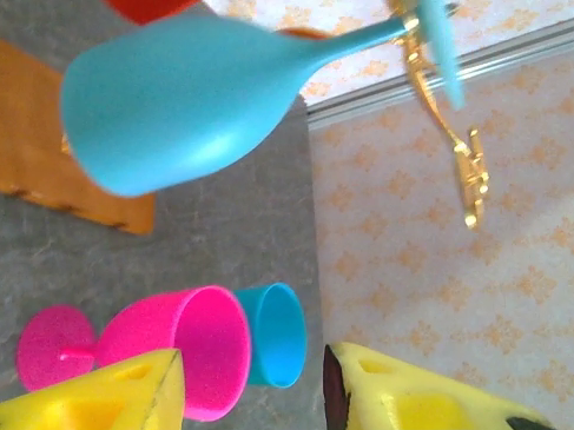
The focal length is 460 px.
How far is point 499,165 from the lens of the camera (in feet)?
2.753

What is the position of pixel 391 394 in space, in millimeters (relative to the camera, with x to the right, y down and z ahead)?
(16, 27, 73)

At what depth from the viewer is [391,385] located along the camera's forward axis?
0.244 ft

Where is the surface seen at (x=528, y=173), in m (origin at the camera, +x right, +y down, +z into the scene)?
(0.409, -0.071, 0.814)

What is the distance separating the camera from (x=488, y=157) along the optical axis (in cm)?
83.5

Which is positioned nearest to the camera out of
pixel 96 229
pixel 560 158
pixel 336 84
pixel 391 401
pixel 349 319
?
pixel 391 401

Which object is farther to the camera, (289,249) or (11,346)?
(289,249)

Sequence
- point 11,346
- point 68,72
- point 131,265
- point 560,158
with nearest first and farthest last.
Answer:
point 68,72 < point 11,346 < point 131,265 < point 560,158

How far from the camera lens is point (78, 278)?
16.09 inches

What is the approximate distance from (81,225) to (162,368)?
1.259 feet

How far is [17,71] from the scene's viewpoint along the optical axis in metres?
0.364

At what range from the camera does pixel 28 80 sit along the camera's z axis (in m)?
0.372

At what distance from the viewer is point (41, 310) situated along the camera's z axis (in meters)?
0.372

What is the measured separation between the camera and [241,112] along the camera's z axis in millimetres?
195

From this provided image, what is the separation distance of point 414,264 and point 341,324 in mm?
178

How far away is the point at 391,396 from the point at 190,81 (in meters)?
0.155

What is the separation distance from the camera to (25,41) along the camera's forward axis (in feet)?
1.309

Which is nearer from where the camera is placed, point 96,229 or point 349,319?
point 96,229

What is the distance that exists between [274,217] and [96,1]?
0.413 meters

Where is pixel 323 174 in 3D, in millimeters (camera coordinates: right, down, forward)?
(77, -86, 998)

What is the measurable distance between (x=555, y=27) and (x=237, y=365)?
2.678ft

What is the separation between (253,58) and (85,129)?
0.085 meters
